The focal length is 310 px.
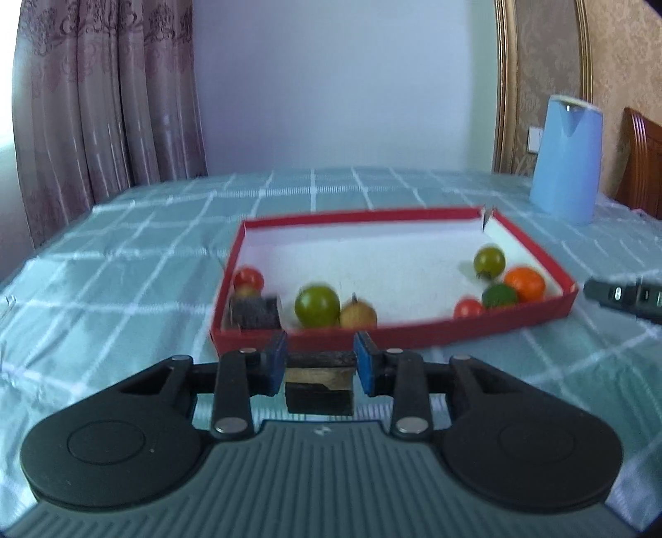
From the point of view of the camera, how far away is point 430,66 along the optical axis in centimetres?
87.9

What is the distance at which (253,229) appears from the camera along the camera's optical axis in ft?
1.106

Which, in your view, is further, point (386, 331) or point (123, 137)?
point (123, 137)

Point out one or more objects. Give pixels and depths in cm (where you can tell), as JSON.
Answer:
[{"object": "wooden chair", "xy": [641, 166]}, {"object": "pale wall", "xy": [331, 83], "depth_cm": 99.4}]

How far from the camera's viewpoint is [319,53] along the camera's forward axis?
94.3cm

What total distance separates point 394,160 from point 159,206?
0.863m

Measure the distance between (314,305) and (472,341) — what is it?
12.3cm

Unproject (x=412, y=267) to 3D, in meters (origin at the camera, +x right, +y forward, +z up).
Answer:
(0.090, 0.299, -0.004)

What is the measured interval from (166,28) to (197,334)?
1.247m

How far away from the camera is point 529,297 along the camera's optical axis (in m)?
0.215

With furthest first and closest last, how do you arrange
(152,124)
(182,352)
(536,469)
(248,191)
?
(152,124) → (248,191) → (182,352) → (536,469)

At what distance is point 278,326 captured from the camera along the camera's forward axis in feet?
0.646

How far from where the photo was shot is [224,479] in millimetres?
44

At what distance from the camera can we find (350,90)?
0.993 m

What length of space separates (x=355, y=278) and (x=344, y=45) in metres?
1.015

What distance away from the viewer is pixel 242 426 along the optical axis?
0.060 meters

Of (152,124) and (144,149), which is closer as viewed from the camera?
(144,149)

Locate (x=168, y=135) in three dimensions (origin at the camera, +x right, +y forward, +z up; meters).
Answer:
(-0.612, 1.039, 0.502)
